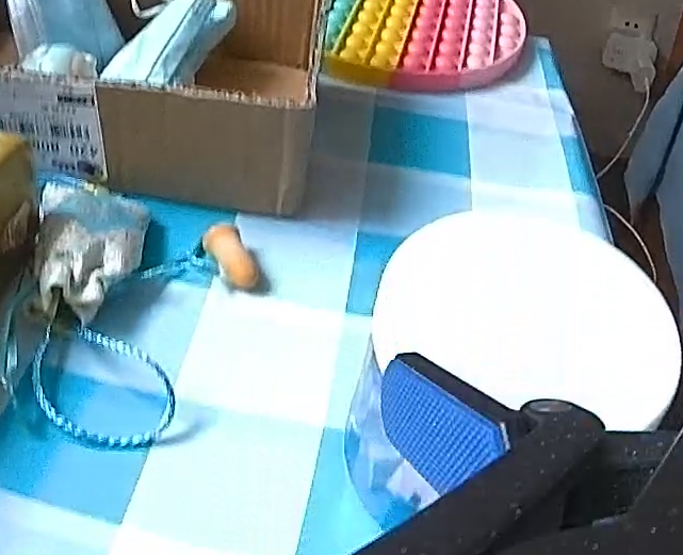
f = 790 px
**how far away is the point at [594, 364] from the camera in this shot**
22.5 centimeters.

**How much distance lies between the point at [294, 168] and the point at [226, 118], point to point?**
My estimate is 3.8 centimeters.

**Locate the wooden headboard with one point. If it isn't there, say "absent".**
absent

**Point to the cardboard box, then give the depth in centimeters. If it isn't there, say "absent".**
[211, 133], 33.1 centimeters

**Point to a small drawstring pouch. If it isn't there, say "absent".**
[88, 256]

